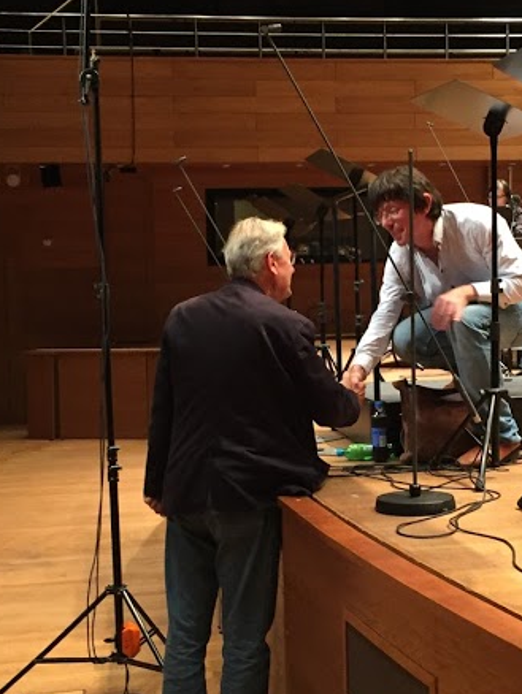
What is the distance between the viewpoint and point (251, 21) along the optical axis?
38.4ft

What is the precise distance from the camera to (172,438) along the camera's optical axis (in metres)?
2.95

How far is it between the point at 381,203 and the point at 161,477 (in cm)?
112

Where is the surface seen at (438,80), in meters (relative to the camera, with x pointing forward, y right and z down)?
(10.82, 1.71, -2.56)

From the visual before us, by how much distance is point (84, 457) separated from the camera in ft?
30.0

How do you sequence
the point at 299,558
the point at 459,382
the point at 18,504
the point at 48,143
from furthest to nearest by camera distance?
the point at 48,143 → the point at 18,504 → the point at 459,382 → the point at 299,558

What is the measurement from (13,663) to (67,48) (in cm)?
819

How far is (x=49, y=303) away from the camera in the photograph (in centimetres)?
1240

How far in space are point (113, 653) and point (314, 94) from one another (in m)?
7.81

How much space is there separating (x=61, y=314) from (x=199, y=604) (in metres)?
9.74

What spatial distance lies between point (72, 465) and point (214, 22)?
5803mm

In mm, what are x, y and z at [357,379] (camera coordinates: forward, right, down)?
(3393, 293, 98)

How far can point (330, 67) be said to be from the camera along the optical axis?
10.9 metres

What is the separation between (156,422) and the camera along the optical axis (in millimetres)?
2999

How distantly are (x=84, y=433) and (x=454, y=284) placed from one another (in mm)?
7137

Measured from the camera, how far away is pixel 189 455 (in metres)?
2.83

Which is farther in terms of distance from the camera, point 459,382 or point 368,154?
point 368,154

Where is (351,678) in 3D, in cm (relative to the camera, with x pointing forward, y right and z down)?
(230, 19, 69)

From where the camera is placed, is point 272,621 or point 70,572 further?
point 70,572

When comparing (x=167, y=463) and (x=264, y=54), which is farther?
(x=264, y=54)

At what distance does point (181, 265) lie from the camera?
12.4 metres

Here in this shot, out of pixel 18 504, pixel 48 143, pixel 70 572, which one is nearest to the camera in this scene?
pixel 70 572

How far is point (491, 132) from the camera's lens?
3.15m
